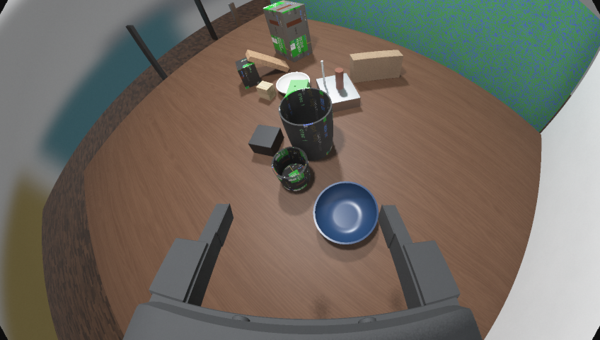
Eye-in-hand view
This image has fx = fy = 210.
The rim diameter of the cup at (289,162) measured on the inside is 2.2 in.
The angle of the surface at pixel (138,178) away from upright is 90 deg.
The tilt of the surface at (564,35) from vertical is 0 deg.
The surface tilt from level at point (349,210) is 0 deg.
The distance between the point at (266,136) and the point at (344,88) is 8.4 in.
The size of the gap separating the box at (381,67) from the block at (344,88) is 0.6 in.
